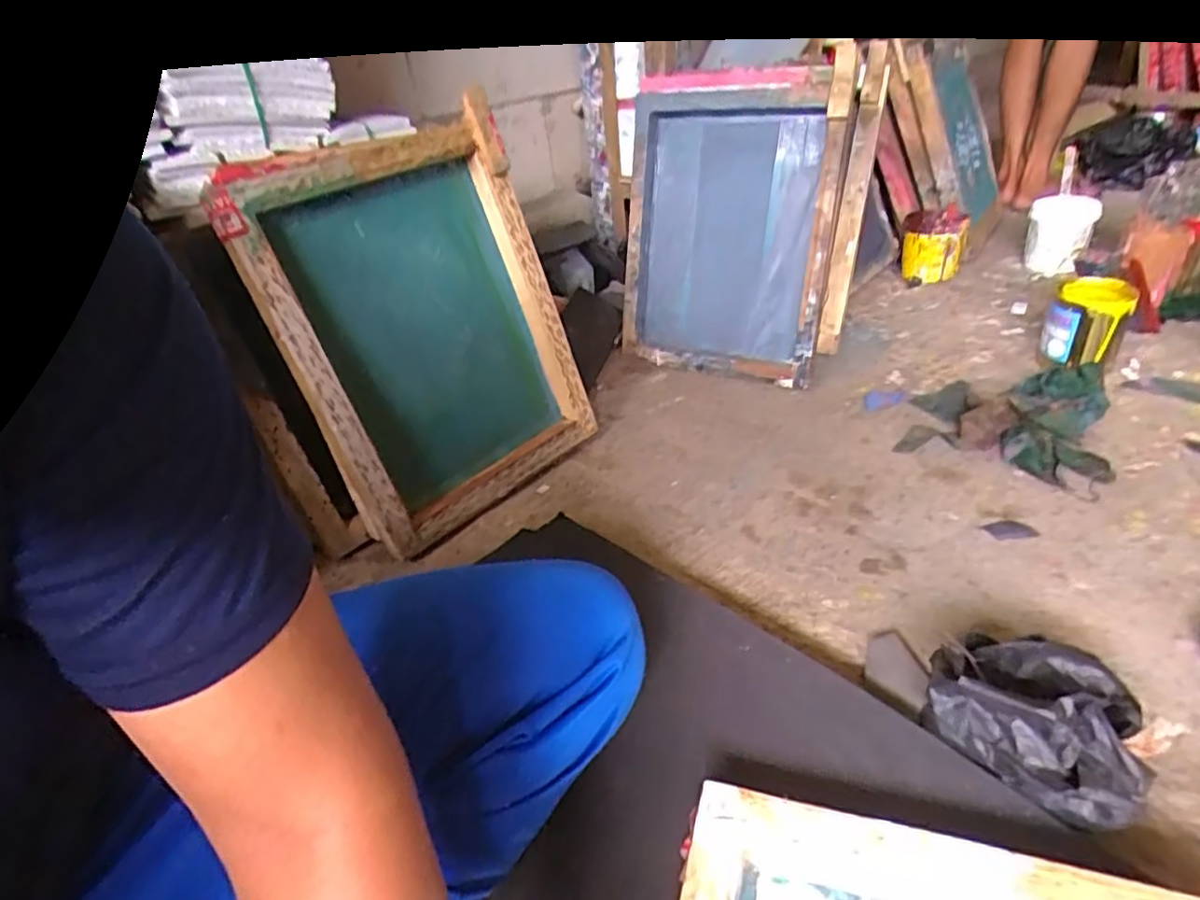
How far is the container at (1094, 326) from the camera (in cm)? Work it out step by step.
Edges: (1044, 314), (1133, 314)
Physical span ≈ 14.1 cm
Span in pixels = 1133 - 1044 = 89 px
Focal length ≈ 670 px
Distance from the camera = focal length × physical span / span in pixels = 670 × 14.1 / 89 = 106.1 cm
